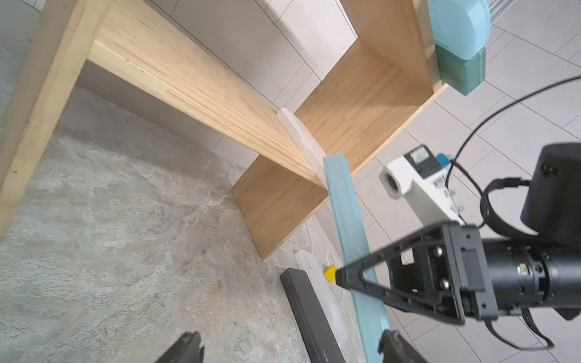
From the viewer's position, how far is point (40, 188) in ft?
0.959

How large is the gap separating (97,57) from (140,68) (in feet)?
0.082

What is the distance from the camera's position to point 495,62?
76.4 cm

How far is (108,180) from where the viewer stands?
365mm

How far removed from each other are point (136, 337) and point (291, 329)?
248 mm

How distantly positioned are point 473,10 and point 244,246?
442 millimetres

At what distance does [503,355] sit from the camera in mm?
596

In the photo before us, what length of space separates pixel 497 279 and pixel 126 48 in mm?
328

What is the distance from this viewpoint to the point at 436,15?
0.272 meters

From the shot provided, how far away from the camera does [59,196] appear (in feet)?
0.988

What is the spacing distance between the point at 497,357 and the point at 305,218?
2.022 feet

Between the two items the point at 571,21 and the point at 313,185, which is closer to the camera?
the point at 313,185

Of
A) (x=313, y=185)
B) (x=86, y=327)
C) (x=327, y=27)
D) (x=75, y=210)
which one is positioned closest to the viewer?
(x=86, y=327)

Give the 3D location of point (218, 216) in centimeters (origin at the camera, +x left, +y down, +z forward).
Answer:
(14.0, 6.7, 48.9)

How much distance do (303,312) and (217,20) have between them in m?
0.561

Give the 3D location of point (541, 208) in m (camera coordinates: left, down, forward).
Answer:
(-0.200, 0.021, 0.198)

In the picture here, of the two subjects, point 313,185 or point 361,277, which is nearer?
point 361,277

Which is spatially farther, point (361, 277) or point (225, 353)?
point (225, 353)

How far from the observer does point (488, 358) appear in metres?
0.610

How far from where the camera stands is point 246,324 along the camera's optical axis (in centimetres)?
36.4

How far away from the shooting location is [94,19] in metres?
0.158

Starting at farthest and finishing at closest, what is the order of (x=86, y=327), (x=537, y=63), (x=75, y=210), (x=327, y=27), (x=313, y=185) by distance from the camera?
(x=537, y=63) → (x=327, y=27) → (x=313, y=185) → (x=75, y=210) → (x=86, y=327)

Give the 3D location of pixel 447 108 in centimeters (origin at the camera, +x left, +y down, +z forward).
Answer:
(-49.7, -21.2, 81.1)
